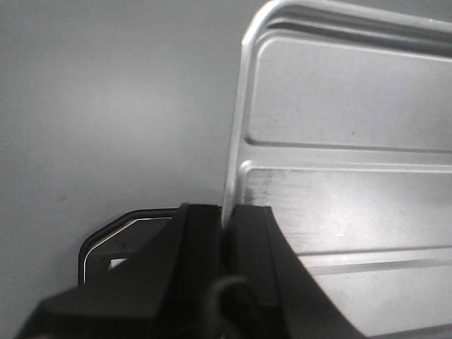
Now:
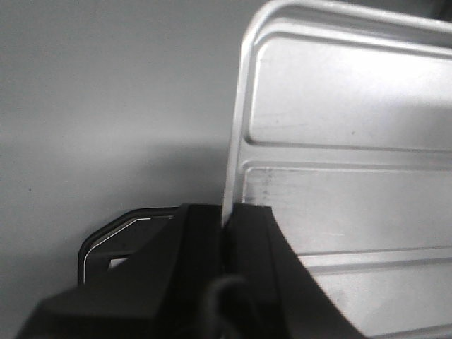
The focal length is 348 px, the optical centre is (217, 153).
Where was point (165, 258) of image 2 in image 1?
on the gripper
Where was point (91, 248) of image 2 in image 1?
[91, 248]
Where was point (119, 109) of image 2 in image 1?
[119, 109]
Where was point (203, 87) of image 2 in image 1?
[203, 88]
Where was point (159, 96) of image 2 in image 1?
[160, 96]
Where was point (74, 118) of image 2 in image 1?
[75, 118]
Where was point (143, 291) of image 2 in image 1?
on the gripper
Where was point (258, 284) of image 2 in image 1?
on the gripper
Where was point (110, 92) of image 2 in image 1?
[111, 93]
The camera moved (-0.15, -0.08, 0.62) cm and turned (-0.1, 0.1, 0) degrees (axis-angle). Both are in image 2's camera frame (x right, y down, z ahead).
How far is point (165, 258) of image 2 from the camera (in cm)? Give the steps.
Match in image 1: it moves with the camera, so can't triangulate
Depth ≈ 8.5 cm
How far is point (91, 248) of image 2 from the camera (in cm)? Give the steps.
Match in image 1: (91, 248)
Lens distortion: small
With the camera's turn undone = (91, 248) rotated by (0.1, -0.1, 0) degrees = (90, 247)
Disparity in x = 90 - 91 = -1 px, too small to triangulate
Depth ≈ 81.4 cm
